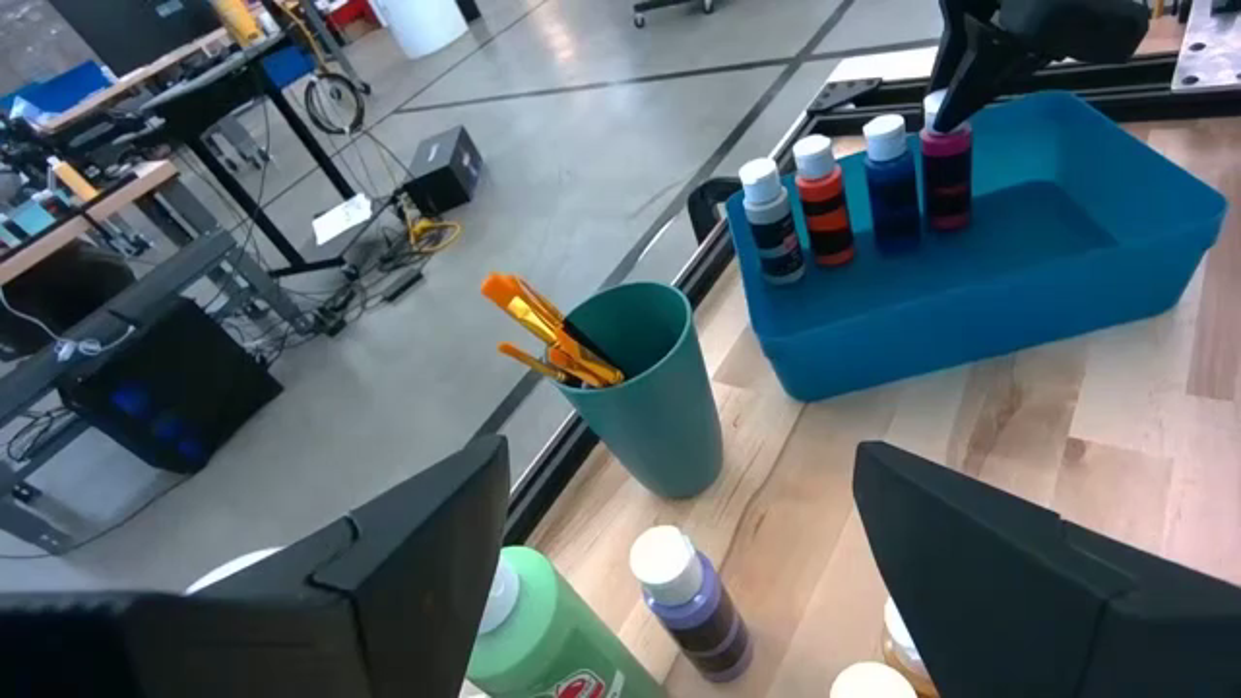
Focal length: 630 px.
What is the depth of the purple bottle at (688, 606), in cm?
27.1
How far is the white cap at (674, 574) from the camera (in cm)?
25.7
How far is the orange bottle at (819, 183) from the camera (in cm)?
48.1
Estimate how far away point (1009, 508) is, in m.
0.078
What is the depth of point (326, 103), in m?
2.952
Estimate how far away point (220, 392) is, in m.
2.282
